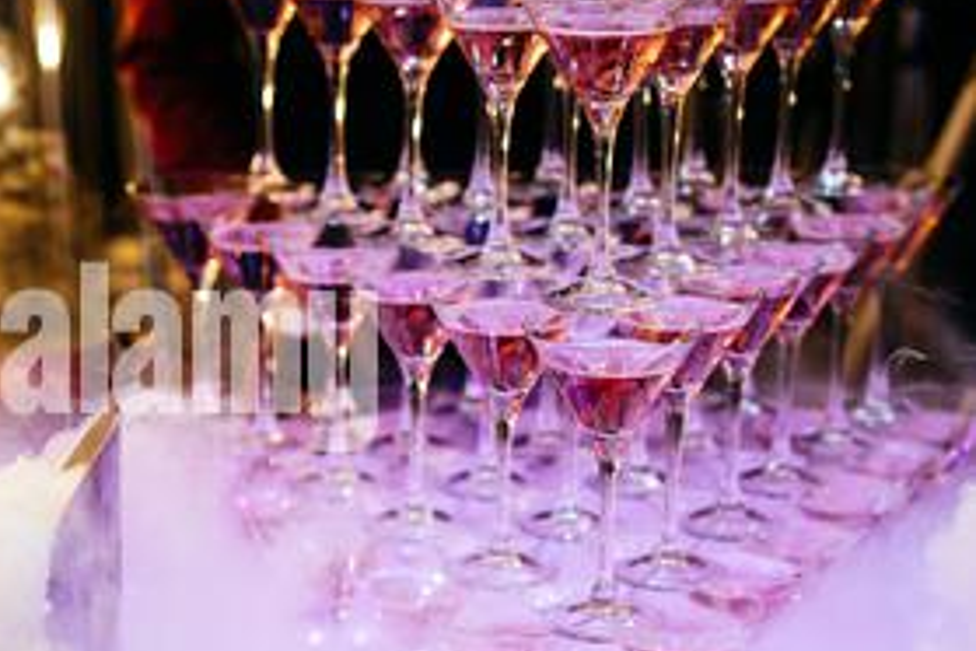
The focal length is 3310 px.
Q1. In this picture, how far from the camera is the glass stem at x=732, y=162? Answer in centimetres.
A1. Its depth is about 185.3 centimetres.

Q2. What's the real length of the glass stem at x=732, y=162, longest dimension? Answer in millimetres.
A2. Estimated 94 millimetres.

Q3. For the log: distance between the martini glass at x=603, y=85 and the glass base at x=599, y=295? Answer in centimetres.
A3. Somewhere around 11.5 centimetres.

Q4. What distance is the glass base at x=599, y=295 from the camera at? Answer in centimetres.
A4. Close to 161.1 centimetres.

